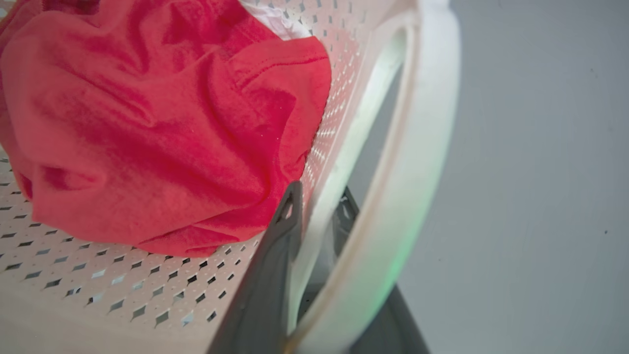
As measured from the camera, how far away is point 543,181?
301mm

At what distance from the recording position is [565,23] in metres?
0.351

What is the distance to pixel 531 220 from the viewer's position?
30.1cm
